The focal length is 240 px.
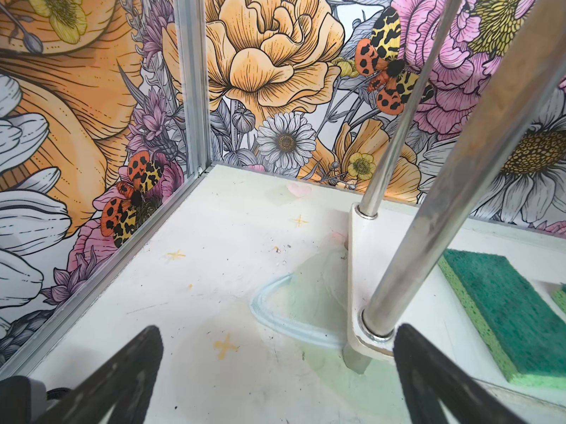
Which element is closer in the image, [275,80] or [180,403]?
[180,403]

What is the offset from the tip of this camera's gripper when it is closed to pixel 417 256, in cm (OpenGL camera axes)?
(8.5, 2.2, -5.3)

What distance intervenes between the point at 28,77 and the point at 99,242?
7.88 inches

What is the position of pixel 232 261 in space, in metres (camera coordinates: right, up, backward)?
(-0.069, -0.062, -0.324)

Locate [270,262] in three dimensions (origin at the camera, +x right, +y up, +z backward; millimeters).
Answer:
(-18, -65, -332)

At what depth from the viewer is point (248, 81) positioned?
0.462m

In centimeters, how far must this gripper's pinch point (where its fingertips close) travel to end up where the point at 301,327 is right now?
18.8

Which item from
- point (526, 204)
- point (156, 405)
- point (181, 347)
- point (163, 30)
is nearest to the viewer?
point (156, 405)

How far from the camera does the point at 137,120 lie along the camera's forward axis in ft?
1.160

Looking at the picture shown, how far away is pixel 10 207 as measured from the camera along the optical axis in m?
0.219

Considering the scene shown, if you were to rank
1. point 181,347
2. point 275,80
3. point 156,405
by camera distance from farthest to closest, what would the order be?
point 275,80 > point 181,347 > point 156,405

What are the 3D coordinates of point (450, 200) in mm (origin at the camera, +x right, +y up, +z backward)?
(86, 6, -125)

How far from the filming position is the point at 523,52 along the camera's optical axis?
0.092 m

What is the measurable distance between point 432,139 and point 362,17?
24.0 cm

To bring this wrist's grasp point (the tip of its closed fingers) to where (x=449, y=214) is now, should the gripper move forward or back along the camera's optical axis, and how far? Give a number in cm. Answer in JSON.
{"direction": "forward", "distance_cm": 3.1}

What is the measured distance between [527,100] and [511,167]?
50.1 cm

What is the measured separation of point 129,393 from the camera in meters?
0.079

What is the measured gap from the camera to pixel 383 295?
0.595 ft

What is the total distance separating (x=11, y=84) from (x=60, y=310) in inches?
9.44

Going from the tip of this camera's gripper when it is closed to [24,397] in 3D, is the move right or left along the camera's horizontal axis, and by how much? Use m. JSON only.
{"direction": "left", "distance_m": 0.156}

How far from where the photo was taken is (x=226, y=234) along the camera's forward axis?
363 millimetres

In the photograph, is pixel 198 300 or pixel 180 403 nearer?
pixel 180 403

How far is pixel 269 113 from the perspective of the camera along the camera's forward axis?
1.602ft

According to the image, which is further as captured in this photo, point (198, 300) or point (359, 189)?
point (359, 189)

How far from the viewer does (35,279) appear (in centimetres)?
25.7

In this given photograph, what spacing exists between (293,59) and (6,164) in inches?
16.08

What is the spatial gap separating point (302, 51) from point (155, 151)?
30.9cm
